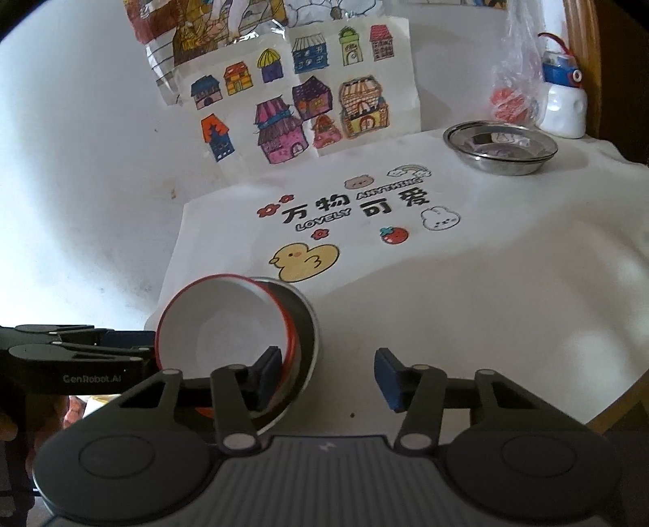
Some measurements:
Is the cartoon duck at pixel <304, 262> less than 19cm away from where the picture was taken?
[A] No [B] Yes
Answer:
A
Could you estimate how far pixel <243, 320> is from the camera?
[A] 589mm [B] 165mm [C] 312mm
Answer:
B
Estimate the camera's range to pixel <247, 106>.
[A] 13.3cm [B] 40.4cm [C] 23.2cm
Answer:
B
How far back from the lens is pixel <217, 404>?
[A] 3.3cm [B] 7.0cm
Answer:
B
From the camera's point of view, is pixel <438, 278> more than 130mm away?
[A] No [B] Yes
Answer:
B
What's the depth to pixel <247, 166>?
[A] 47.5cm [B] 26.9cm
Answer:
A
